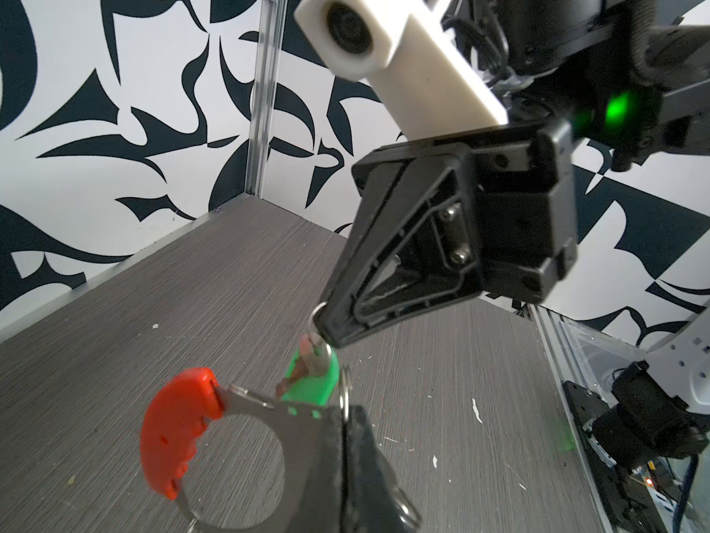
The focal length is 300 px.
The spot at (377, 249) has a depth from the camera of 11.4 centimetres.
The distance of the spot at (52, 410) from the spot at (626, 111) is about 50.3 centimetres.
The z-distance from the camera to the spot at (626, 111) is 16.1 centimetres.
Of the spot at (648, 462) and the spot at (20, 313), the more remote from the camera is the spot at (648, 462).
